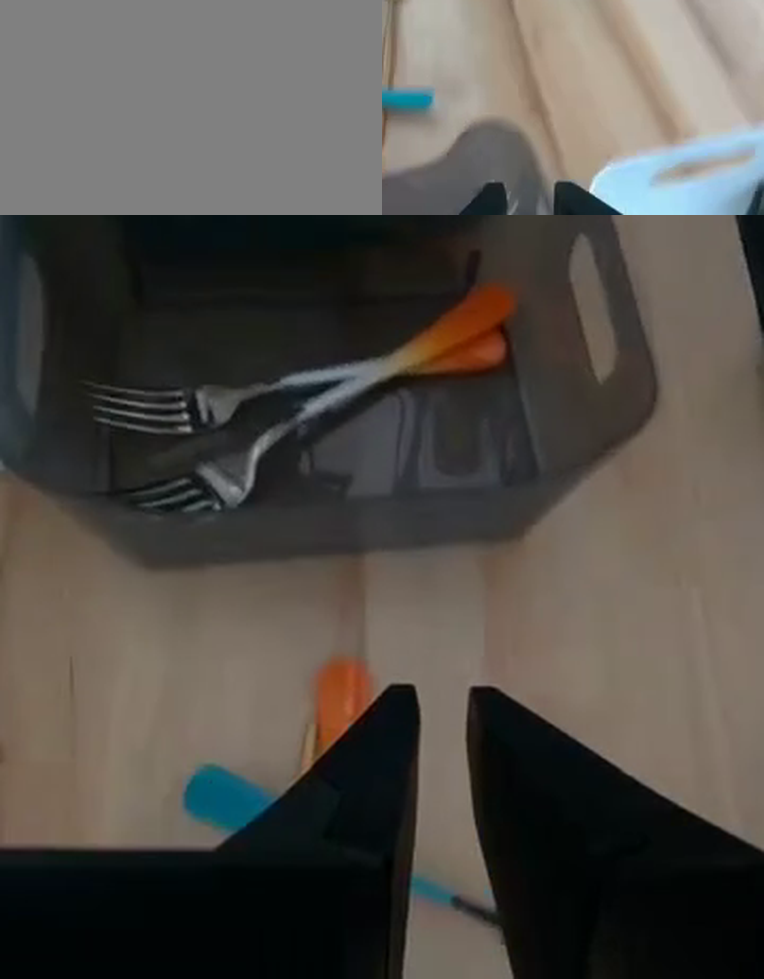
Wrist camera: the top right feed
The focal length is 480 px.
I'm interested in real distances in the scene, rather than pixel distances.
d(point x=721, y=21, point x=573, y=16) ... 12.0cm.
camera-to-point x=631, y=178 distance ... 23.7cm.
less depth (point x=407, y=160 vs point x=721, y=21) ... Point x=407, y=160.
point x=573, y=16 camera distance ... 41.0cm.
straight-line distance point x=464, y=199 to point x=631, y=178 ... 11.6cm.
